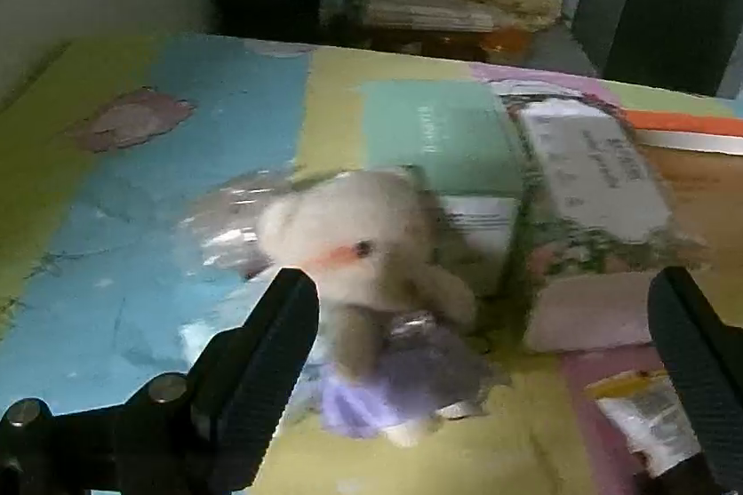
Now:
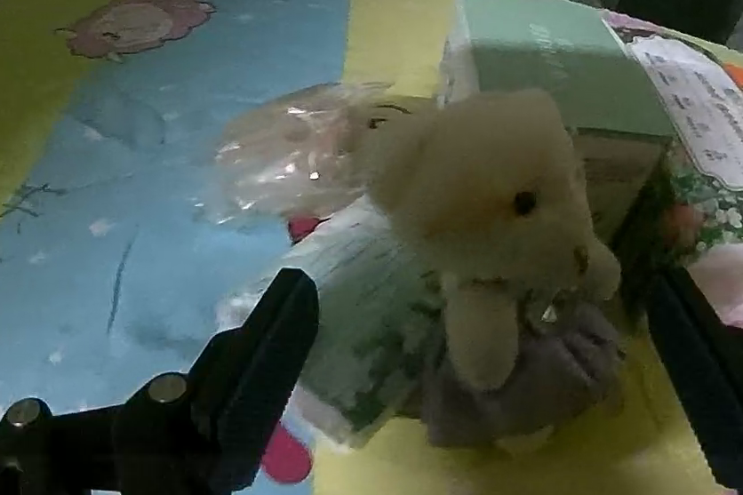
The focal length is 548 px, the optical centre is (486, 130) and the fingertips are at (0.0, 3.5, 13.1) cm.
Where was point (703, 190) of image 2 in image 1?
[556, 232]
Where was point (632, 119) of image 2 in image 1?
[492, 179]
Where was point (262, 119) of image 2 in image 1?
[216, 197]
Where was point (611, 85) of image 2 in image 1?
[478, 152]
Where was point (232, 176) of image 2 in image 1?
[195, 241]
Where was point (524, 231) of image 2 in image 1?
[364, 270]
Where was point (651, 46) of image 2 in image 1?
[541, 109]
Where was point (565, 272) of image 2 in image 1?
[400, 298]
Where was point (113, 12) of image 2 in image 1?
[109, 113]
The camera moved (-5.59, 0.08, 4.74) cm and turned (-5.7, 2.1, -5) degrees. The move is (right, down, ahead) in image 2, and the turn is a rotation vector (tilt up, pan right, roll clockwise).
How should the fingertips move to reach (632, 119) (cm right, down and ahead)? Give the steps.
Match in image 1: (492, 179)
Lens distortion: small
With the camera's turn undone = (492, 179) rotated by (5.7, -2.1, 5) degrees = (470, 124)
Shift in x = 470 - 632 = -162 px
Pixels from centre = 470 - 486 = -16 px
Depth = (focal length · move right - pixels from centre · move ahead) / shift = (548 · (-5.59) - (-16) · 4.74) / (-162) = (-3063.32 - (-75.84)) / (-162) = -2987.48 / (-162) = 18.4 cm
Right of the camera = (x - centre x) · depth / focal length = (632 - 486) · 18.4 / 548 = 4.9 cm
Down from the camera = (y - centre y) · depth / focal length = (119 - 130) · 18.4 / 548 = -0.4 cm
Offset = (right, down, depth) - fingertips = (4.9, -0.4, 18.4) - (0.0, 3.5, 13.1) = (4.9, -3.9, 5.3) cm
Between the fingers? no
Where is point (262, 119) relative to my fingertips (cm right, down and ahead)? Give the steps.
Match in image 1: (216, 197)
Lens distortion: too large to triangulate
Estimated depth ≈ 16.3 cm
Right of the camera ≈ -7.1 cm
Down from the camera ≈ -0.3 cm
Offset = (right, down, depth) - fingertips = (-7.1, -0.3, 16.3) - (0.0, 3.5, 13.1) = (-7.1, -3.8, 3.2) cm
Between the fingers? no
